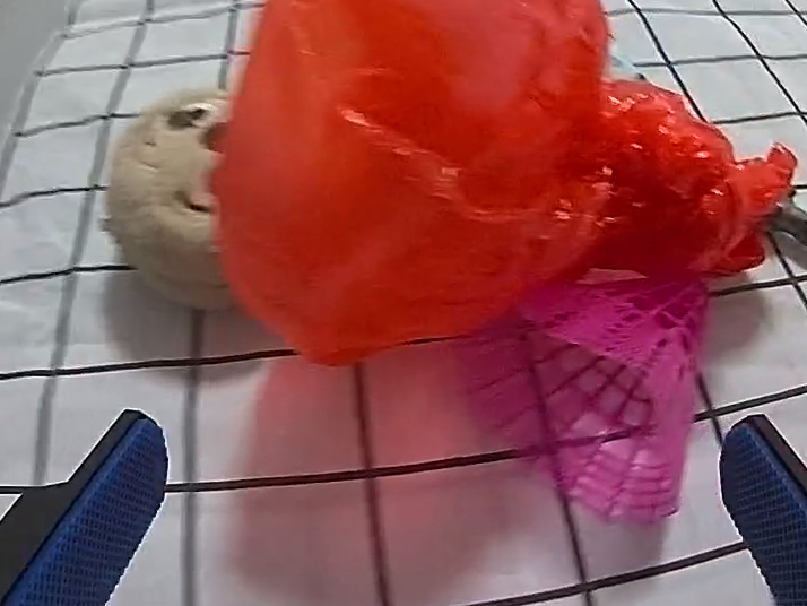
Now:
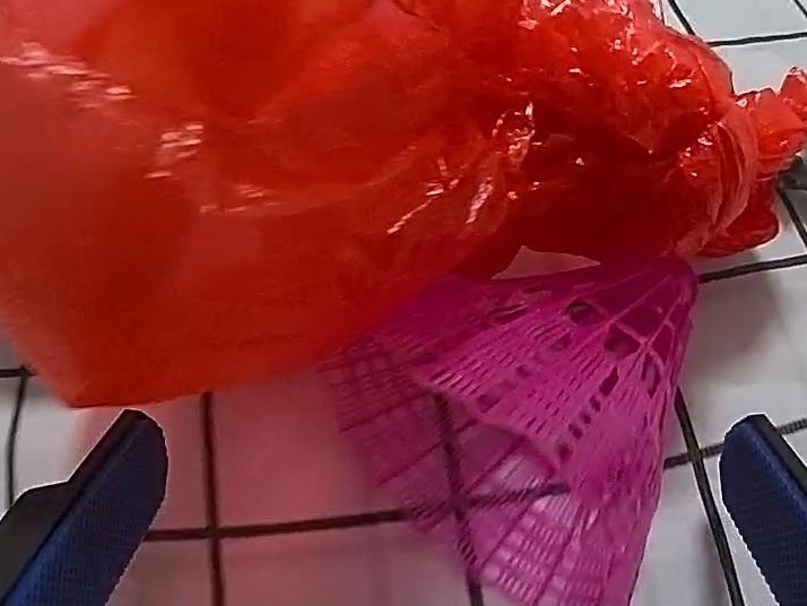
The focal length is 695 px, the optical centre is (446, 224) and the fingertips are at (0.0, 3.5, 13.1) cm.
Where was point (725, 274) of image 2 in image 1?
[727, 291]
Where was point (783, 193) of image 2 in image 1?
[769, 233]
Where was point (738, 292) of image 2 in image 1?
[738, 303]
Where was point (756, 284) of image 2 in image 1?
[751, 298]
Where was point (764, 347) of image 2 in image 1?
[759, 342]
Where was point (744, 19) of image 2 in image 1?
[739, 102]
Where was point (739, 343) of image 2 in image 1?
[741, 338]
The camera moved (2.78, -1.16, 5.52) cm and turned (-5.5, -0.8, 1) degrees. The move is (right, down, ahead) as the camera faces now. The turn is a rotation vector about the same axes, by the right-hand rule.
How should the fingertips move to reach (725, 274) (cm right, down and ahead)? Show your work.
In image 1: (727, 291)
Lens distortion: significant, but it mostly cancels in the depth
Corrected for the turn = (727, 291) rotated by (5.5, 0.8, -1) degrees = (738, 219)
Parallax in y = 219 - 274 = -55 px
Pixels from centre = 219 - 224 = -5 px
Depth = (focal length * move down - pixels from centre * move ahead) / parallax = (695 * (-1.16) - (-5) * 5.52) / (-55) = (-806.2 - (-27.6)) / (-55) = -778.6 / (-55) = 14.2 cm
Right of the camera ≈ 6.0 cm
Down from the camera ≈ 1.1 cm
Offset = (right, down, depth) - fingertips = (6.0, 1.1, 14.2) - (0.0, 3.5, 13.1) = (6.0, -2.4, 1.1) cm
Is that point where the fingertips would close? no
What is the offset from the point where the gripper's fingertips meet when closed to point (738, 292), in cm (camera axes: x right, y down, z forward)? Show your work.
In image 1: (738, 303)
Lens distortion: significant, but it mostly cancels in the depth
Corrected for the turn = (738, 303) rotated by (5.5, 0.8, -1) degrees = (748, 231)
Parallax in y = 231 - 292 = -61 px
Pixels from centre = 231 - 224 = 7 px
Depth = (focal length * move down - pixels from centre * move ahead) / parallax = (695 * (-1.16) - 7 * 5.52) / (-61) = (-806.2 - 38.64) / (-61) = -844.84 / (-61) = 13.8 cm
Right of the camera ≈ 6.3 cm
Down from the camera ≈ 1.4 cm
Offset = (right, down, depth) - fingertips = (6.3, 1.4, 13.8) - (0.0, 3.5, 13.1) = (6.3, -2.1, 0.7) cm
Is that point where the fingertips would close? no
